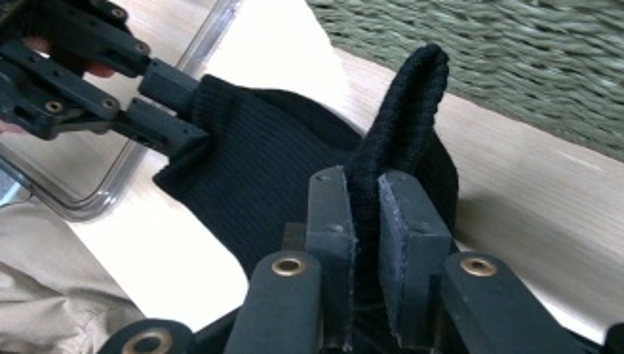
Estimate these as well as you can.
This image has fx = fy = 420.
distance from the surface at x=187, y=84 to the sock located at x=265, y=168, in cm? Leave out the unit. 6.3
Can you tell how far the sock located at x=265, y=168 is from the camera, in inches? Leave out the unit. 7.9
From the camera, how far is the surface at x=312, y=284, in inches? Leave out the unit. 2.4
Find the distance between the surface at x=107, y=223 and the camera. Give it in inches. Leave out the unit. 9.9
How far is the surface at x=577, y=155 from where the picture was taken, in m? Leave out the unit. 0.165
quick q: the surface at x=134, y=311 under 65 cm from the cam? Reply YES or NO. YES
